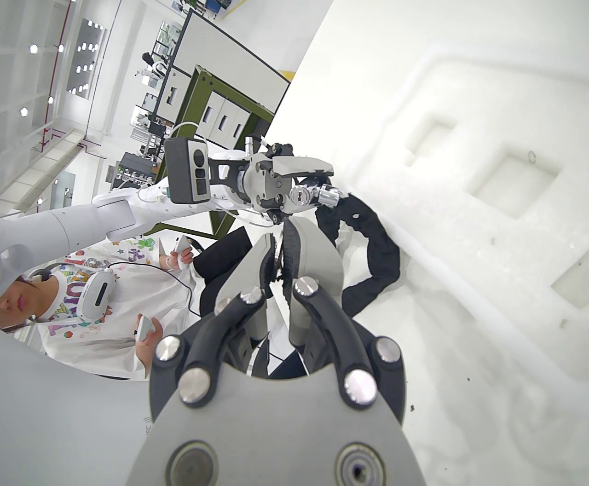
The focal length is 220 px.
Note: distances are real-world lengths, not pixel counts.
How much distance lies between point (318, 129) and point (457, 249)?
0.339m

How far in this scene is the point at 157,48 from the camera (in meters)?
4.712

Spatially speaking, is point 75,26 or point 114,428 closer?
point 114,428

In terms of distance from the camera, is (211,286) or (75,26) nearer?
(211,286)

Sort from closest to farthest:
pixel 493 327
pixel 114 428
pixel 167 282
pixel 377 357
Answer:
pixel 377 357 → pixel 493 327 → pixel 114 428 → pixel 167 282

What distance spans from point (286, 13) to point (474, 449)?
3337mm

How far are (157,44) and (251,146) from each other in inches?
264.81

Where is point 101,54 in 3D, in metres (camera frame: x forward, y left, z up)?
(4.608, 4.256, 4.168)

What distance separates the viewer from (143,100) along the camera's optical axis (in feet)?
17.070

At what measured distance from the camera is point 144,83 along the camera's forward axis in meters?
4.857

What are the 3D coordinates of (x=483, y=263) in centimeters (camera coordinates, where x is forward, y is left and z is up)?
(17.1, -16.3, -2.3)

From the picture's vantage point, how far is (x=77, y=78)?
184.79 inches

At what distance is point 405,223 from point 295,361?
621mm

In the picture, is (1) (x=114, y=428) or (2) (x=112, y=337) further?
(2) (x=112, y=337)

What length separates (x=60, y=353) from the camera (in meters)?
0.572

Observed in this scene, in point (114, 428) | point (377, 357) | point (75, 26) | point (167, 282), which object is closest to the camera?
point (377, 357)

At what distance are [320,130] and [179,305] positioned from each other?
0.762 m

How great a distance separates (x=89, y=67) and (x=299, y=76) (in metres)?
7.117

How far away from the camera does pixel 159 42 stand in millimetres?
4681

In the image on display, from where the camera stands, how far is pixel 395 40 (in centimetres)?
31.6

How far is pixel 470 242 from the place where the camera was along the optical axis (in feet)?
0.595

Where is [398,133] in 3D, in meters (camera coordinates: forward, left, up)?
(0.258, -0.135, 0.123)

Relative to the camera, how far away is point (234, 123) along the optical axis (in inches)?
59.47
